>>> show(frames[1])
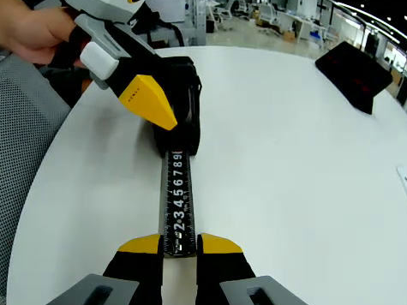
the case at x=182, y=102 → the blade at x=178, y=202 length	9 centimeters.
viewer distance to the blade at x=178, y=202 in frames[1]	13 centimeters.
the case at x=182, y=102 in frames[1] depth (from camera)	17 centimeters.
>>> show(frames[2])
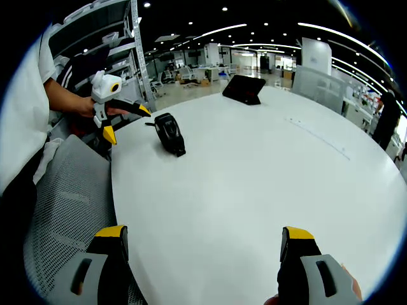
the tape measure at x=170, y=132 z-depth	31 centimeters.
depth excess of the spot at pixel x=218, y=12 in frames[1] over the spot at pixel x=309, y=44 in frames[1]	50 centimeters.
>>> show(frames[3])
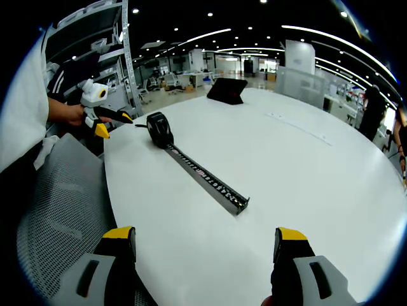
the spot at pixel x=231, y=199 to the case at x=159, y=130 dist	24 centimeters.
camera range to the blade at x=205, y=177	24 centimeters.
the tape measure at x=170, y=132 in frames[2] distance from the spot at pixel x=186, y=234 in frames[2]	22 centimeters.
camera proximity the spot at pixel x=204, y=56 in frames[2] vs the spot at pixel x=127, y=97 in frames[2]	The spot at pixel x=127, y=97 in frames[2].
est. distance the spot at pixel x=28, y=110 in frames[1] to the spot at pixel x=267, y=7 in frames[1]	504 centimeters.
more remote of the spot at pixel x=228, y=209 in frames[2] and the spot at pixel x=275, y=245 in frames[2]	The spot at pixel x=228, y=209 in frames[2].
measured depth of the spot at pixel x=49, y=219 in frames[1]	13 centimeters.
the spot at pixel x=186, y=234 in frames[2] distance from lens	17 centimeters.
